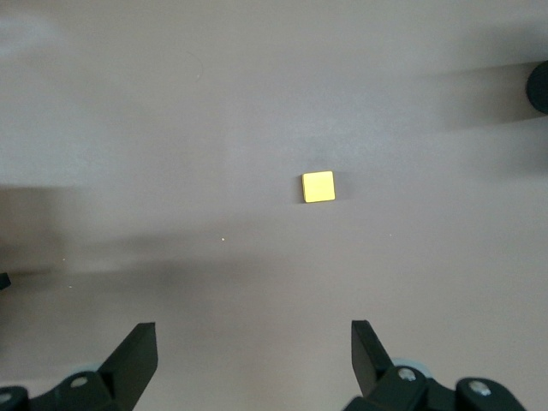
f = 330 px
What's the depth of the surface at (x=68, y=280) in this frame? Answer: Roughly 25.1in from the viewpoint.
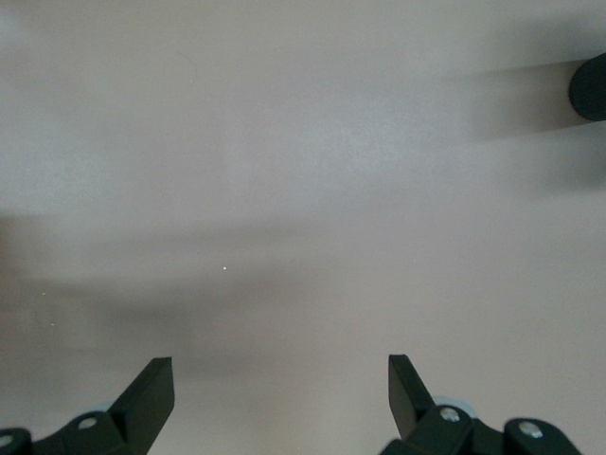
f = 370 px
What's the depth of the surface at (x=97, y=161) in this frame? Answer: Roughly 23.0in from the viewpoint.
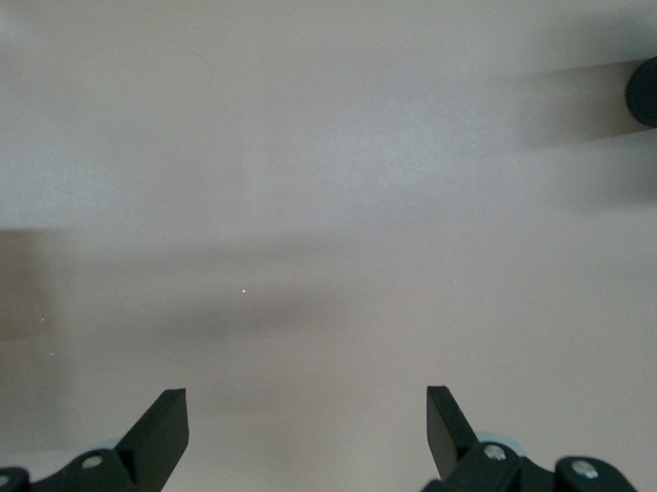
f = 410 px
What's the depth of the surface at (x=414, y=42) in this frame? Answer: Roughly 21.8in from the viewpoint.
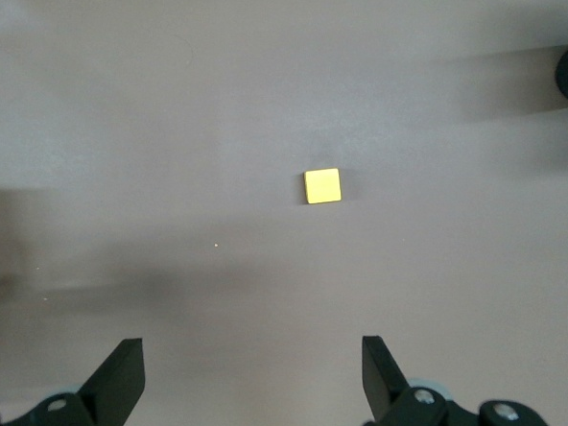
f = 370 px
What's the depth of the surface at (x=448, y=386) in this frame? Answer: Roughly 25.3in from the viewpoint.
